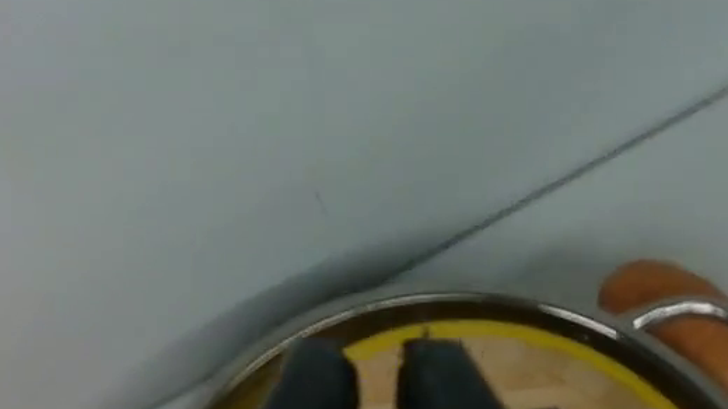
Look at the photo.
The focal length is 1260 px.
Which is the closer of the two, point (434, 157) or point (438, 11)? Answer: Point (438, 11)
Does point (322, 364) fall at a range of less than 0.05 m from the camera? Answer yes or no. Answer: No
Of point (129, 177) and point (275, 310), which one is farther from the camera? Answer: Point (275, 310)
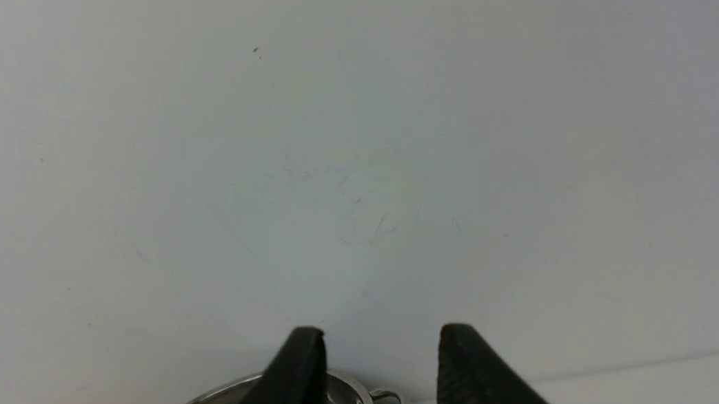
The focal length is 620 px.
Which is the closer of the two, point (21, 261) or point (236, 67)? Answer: Point (236, 67)
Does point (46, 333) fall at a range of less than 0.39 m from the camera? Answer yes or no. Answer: No
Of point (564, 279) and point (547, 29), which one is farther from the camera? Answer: Point (564, 279)
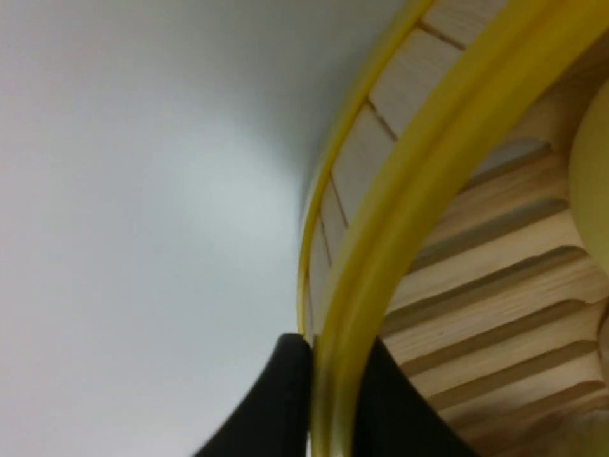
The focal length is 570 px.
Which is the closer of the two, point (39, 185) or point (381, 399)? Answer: Point (381, 399)
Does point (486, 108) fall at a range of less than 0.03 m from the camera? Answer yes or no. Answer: No
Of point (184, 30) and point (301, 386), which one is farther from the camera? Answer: Point (184, 30)
